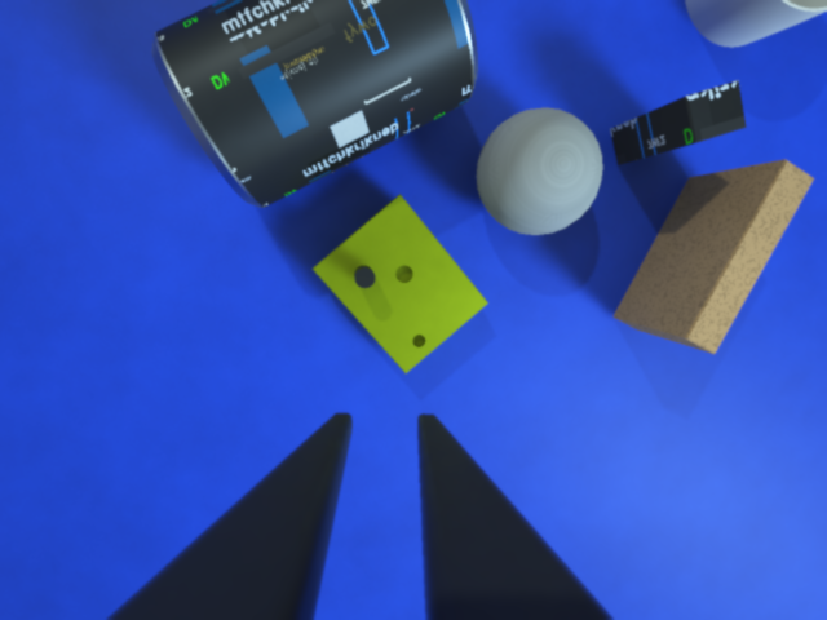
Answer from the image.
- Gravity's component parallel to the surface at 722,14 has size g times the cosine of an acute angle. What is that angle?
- 4°.
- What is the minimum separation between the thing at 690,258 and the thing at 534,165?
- 0.06 metres.
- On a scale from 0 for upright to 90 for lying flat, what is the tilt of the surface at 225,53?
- 77°.
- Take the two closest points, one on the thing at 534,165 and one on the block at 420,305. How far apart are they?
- 0.03 metres.
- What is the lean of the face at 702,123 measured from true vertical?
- 90°.
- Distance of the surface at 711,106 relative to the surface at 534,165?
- 0.08 metres.
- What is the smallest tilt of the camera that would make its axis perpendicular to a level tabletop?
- 11°.
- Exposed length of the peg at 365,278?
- 0.02 metres.
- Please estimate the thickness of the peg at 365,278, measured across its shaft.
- 0.01 metres.
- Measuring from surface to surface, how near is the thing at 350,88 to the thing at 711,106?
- 0.09 metres.
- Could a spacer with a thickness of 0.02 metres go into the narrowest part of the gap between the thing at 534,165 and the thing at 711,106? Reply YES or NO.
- YES.
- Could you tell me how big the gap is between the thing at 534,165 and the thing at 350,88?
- 0.02 metres.
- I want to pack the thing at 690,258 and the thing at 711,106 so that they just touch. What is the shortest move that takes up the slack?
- 0.02 metres.
